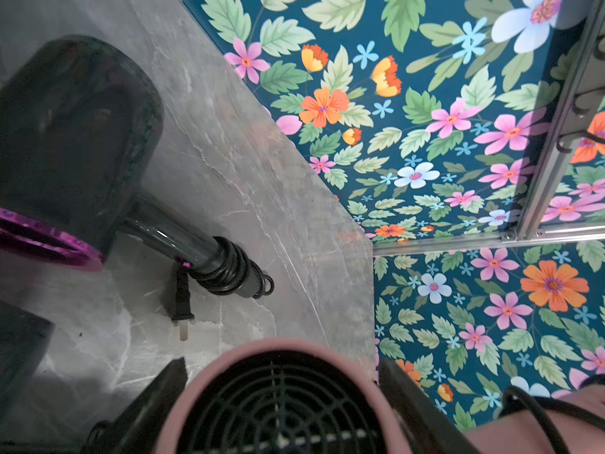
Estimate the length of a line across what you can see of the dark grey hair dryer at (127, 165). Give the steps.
Actual size ≈ 11.6 cm
Edges: (85, 269), (158, 93)
Size in pixels = √((158 − 85)² + (269 − 93)²) = 191 px
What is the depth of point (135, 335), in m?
0.203
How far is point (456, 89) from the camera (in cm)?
36.7
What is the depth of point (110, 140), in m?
0.142
